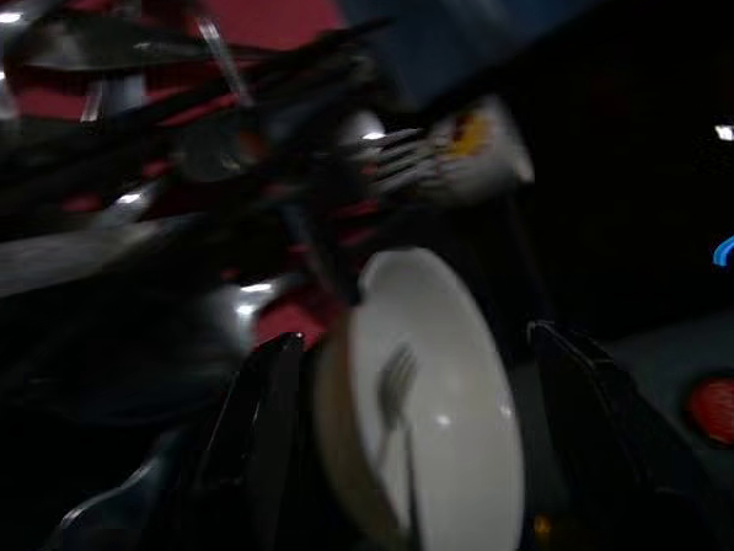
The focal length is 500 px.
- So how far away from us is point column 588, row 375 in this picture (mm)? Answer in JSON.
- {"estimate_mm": 83}
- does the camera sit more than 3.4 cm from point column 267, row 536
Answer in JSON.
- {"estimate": true}
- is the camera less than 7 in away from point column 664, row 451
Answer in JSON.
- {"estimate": true}
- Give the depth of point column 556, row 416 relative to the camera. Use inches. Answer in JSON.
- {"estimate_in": 3.8}
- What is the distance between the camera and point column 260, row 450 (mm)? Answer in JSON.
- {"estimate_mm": 76}
